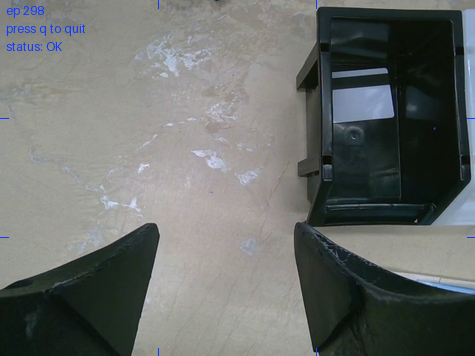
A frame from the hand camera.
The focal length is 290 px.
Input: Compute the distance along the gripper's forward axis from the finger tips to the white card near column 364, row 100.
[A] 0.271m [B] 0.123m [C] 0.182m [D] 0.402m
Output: C
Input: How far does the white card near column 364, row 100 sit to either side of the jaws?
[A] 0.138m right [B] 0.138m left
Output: A
